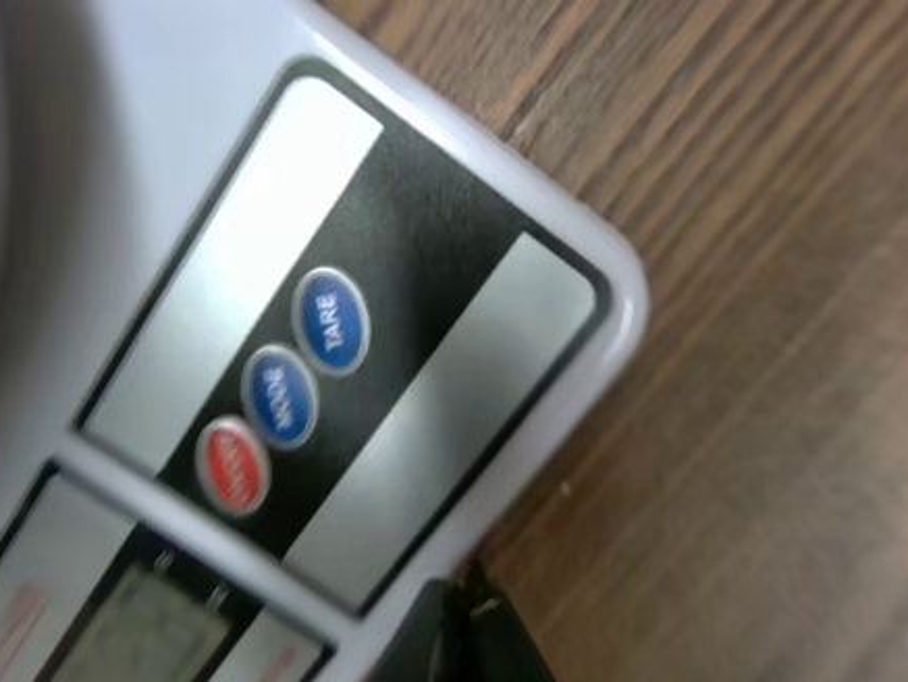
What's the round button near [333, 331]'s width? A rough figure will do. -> Something like 1 cm.
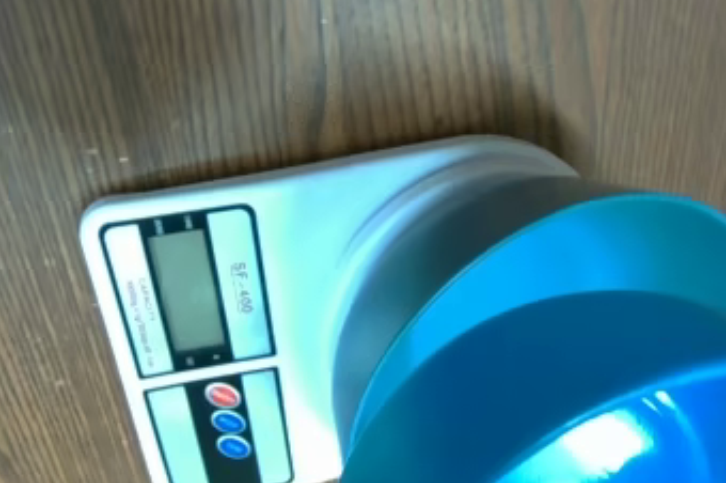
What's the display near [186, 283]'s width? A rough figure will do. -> Something like 2 cm.
